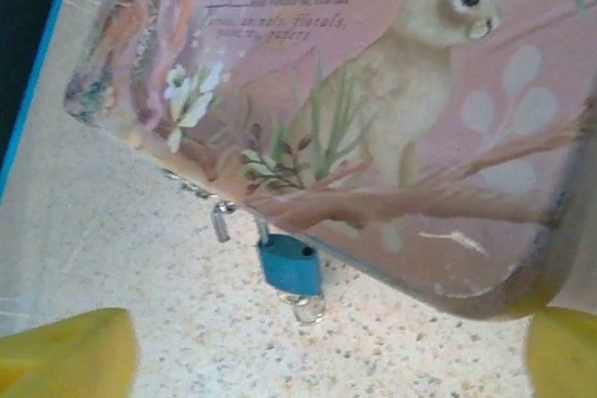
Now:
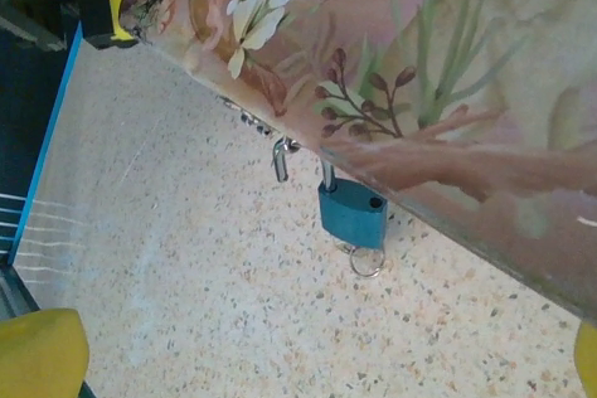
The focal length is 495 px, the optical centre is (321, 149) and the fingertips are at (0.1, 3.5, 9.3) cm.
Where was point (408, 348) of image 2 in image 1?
[351, 382]
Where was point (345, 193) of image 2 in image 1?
[281, 246]
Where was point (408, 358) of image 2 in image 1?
[352, 392]
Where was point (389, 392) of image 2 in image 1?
out of view
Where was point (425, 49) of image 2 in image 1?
[317, 121]
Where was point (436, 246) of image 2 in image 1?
[367, 285]
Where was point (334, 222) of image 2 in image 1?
[275, 274]
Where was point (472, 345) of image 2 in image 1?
[405, 370]
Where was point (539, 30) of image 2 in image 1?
[389, 103]
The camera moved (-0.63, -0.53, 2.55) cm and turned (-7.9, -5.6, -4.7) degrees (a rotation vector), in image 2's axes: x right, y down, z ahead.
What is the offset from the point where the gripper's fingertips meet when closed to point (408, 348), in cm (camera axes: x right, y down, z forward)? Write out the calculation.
Match in image 1: (351, 382)
Lens distortion: small
Corrected for the turn = (351, 382) rotated by (7.9, 5.6, 4.7) degrees = (381, 308)
Shift in y = 308 - 348 = -40 px
Pixels from centre = 308 - 149 = 159 px
Depth = (focal length · move down - pixels from centre · move ahead) / shift = (495 · (-0.53) - 159 · 2.55) / (-40) = (-262.35 - 405.45) / (-40) = -667.8 / (-40) = 16.7 cm
Right of the camera = (x - centre x) · depth / focal length = (408 - 321) · 16.7 / 495 = 2.9 cm
Down from the camera = (y - centre y) · depth / focal length = (348 - 149) · 16.7 / 495 = 6.7 cm
Offset = (right, down, depth) - fingertips = (2.9, 6.7, 16.7) - (0.1, 3.5, 9.3) = (2.8, 3.2, 7.4) cm
Would closing now pinch that exact spot? no
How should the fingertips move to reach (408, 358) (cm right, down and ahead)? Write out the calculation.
Match in image 1: (352, 392)
Lens distortion: small
Corrected for the turn = (352, 392) rotated by (7.9, 5.6, 4.7) degrees = (381, 317)
Shift in y = 317 - 358 = -41 px
Pixels from centre = 317 - 149 = 168 px
Depth = (focal length · move down - pixels from centre · move ahead) / shift = (495 · (-0.53) - 168 · 2.55) / (-41) = (-262.35 - 428.4) / (-41) = -690.75 / (-41) = 16.8 cm
Right of the camera = (x - centre x) · depth / focal length = (408 - 321) · 16.8 / 495 = 3.0 cm
Down from the camera = (y - centre y) · depth / focal length = (358 - 149) · 16.8 / 495 = 7.1 cm
Offset = (right, down, depth) - fingertips = (3.0, 7.1, 16.8) - (0.1, 3.5, 9.3) = (2.9, 3.6, 7.5) cm
Would closing now pinch that exact spot? no
